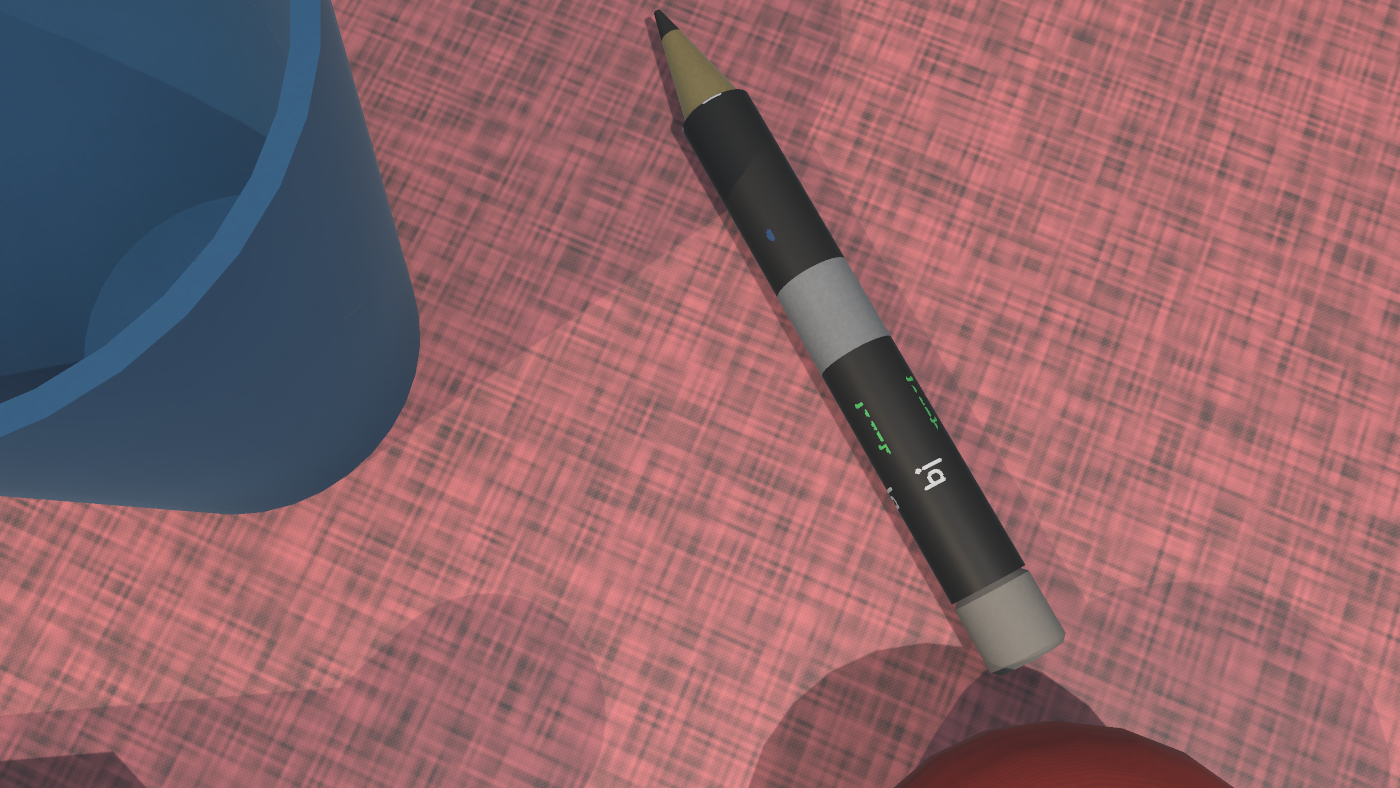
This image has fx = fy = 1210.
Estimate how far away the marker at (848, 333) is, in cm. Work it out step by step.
Physical span ≈ 1.3 cm
Edges: (810, 355), (878, 316)
Span in pixels = √((878 − 810)² + (355 − 316)²) = 78 px
Distance from the camera = focal length × physical span ÷ span in pixels = 1210 × 1.3 ÷ 78 = 20.2 cm
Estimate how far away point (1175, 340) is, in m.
0.212
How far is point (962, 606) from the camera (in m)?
0.191
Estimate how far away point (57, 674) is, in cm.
19.9
